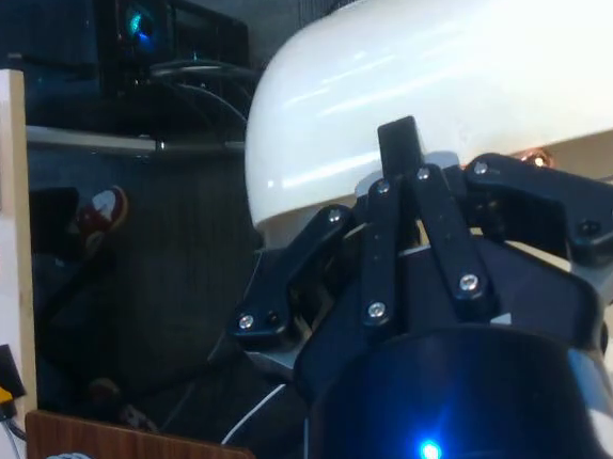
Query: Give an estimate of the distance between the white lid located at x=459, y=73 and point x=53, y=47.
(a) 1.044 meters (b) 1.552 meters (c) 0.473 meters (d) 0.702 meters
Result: a
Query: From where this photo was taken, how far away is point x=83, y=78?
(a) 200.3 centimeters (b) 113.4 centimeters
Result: b
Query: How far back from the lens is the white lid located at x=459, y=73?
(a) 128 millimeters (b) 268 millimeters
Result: b
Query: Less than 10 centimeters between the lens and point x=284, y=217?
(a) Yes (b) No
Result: b
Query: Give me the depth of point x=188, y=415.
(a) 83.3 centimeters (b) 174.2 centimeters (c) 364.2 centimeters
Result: b
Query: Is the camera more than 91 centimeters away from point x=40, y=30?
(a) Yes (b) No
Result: a
